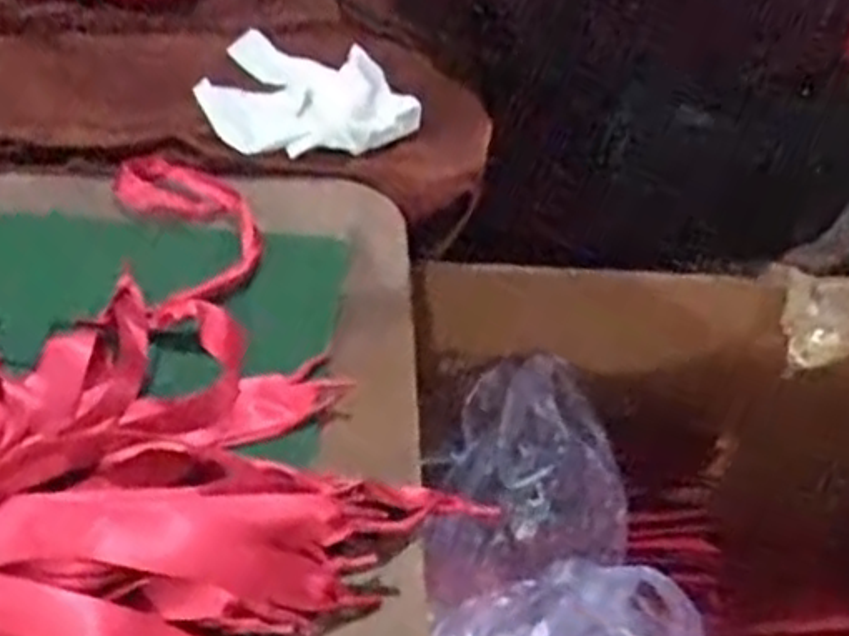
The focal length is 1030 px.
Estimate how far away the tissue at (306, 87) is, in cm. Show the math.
Endpoints: (195, 84), (422, 116)
Physical span ≈ 13.7 cm
Span in the image = √((422 − 195)² + (116 − 84)²) = 229 px
Distance from the camera = focal length × physical span / span in the image = 1030 × 13.7 / 229 = 61.6 cm
